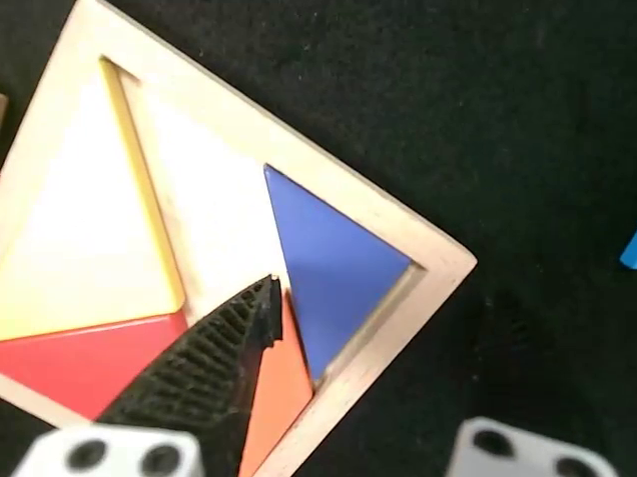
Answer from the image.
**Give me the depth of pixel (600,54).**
Approximately 11.8 centimeters

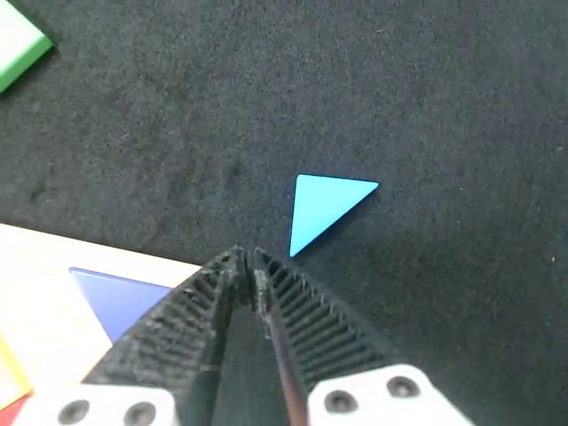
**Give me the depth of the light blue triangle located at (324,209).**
Approximately 16.5 centimeters

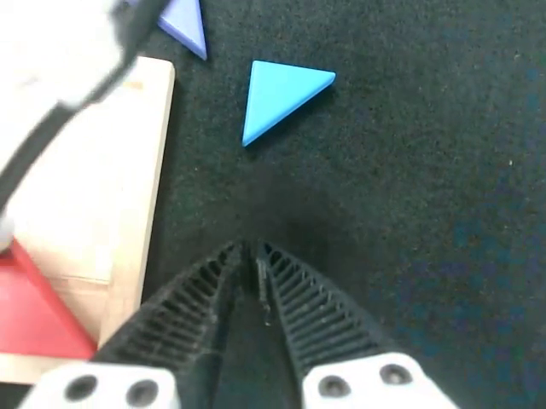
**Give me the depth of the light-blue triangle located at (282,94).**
Approximately 15.0 centimeters

